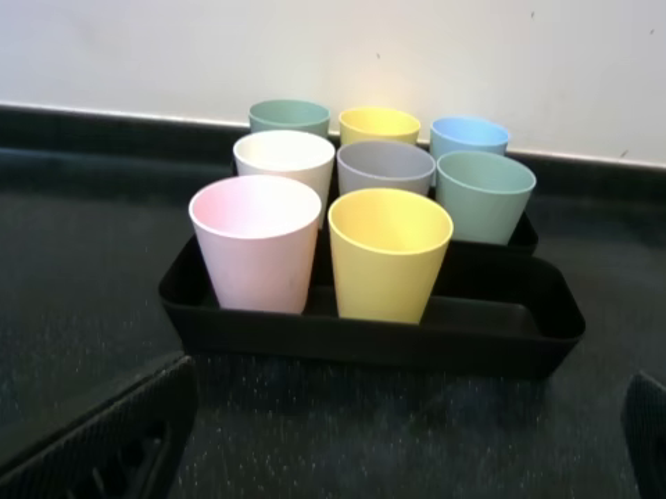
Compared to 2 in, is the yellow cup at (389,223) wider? yes
